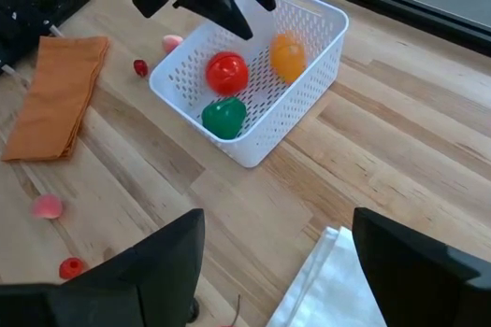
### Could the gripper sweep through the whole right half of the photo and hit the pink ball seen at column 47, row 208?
no

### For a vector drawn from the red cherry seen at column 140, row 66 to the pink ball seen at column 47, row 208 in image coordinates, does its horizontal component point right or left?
left

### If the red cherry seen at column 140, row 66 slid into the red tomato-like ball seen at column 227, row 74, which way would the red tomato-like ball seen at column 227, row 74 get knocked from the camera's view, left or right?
right

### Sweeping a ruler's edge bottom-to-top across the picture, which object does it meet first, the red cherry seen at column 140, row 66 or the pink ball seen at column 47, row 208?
the pink ball

